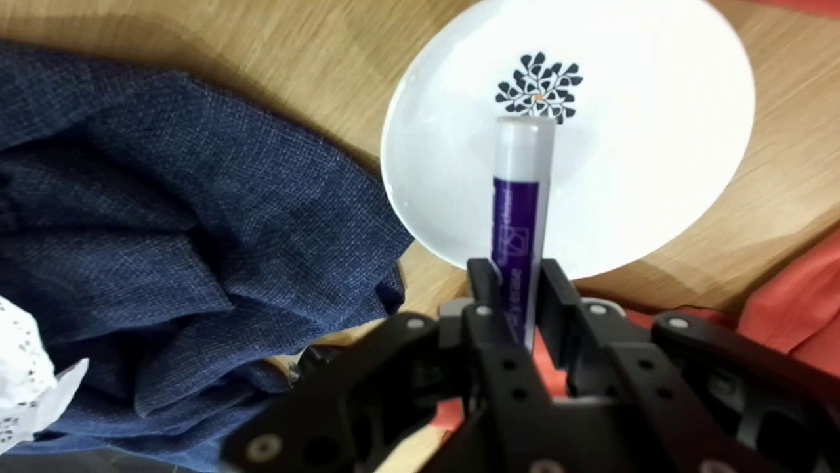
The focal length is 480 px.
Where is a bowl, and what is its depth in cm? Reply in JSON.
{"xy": [657, 171], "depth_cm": 24.3}
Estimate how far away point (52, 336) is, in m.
0.294
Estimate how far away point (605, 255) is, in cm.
26.1
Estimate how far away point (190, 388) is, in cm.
33.5
